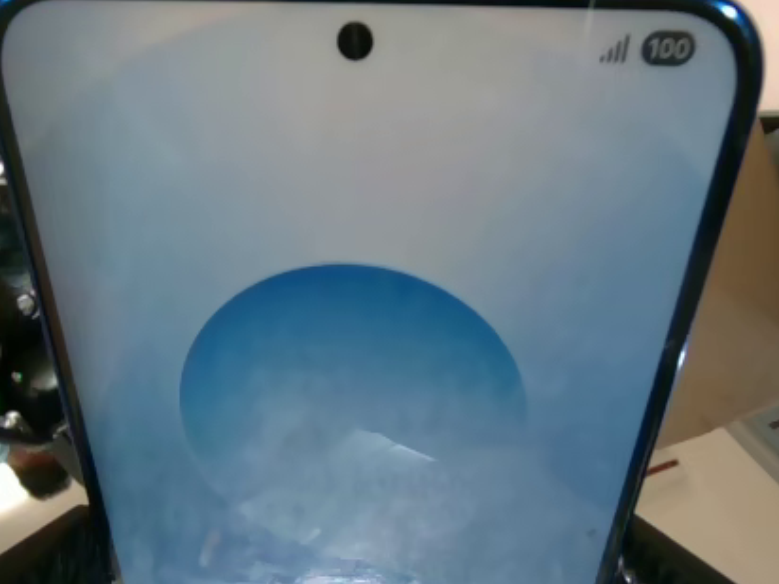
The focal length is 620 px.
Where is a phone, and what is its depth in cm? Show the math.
Location: (375, 188)
Edge pixels: (46, 323), (689, 323)
Span in pixels = 689 - 46 = 643 px
True span ≈ 7.9 cm
Depth = focal length · true span / span in pixels = 620 · 7.9 / 643 = 7.6 cm
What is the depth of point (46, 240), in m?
0.072
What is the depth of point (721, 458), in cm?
267.3
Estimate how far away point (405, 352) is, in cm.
7.8
